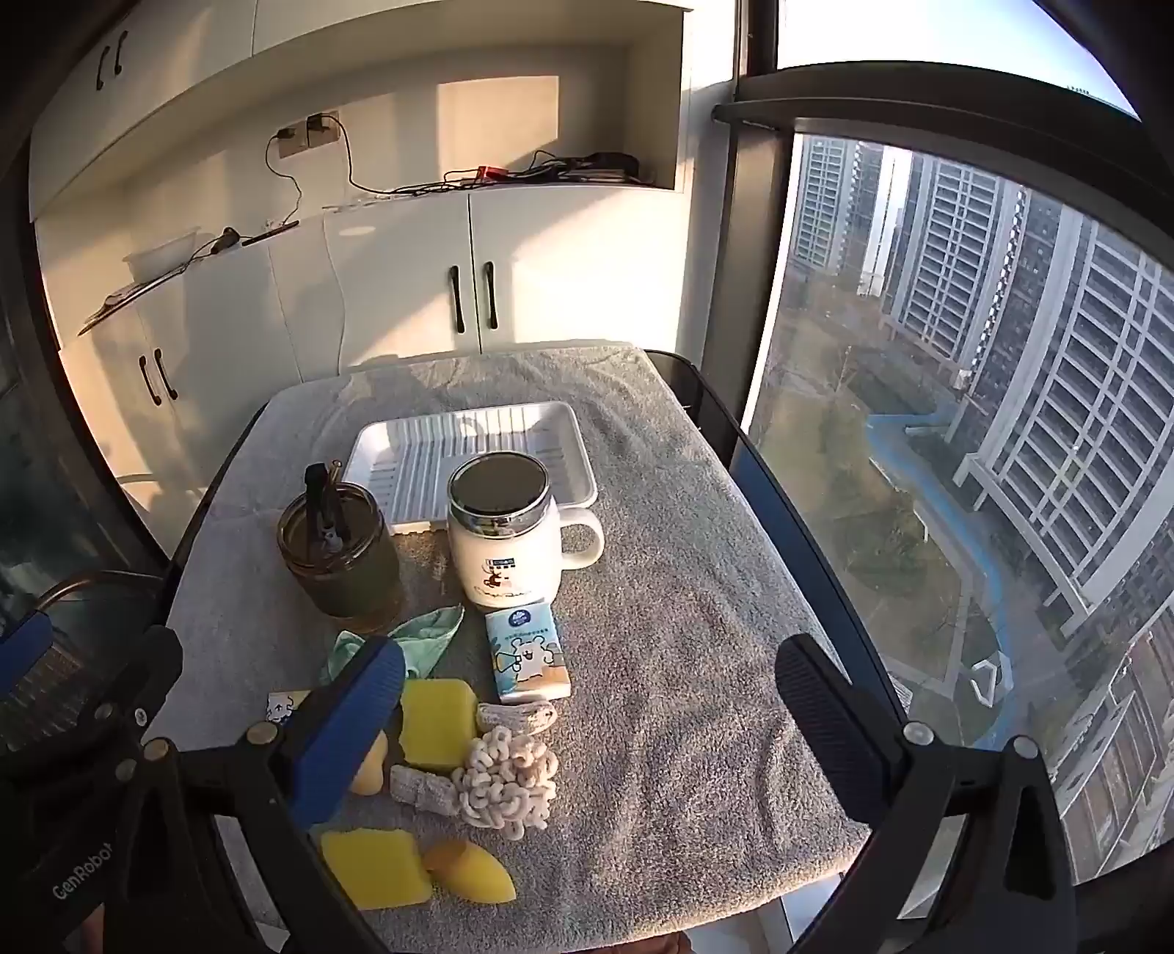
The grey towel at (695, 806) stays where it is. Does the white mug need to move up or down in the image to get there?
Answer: Down
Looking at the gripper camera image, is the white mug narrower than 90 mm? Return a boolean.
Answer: False
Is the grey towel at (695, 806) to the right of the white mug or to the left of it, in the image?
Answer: Right
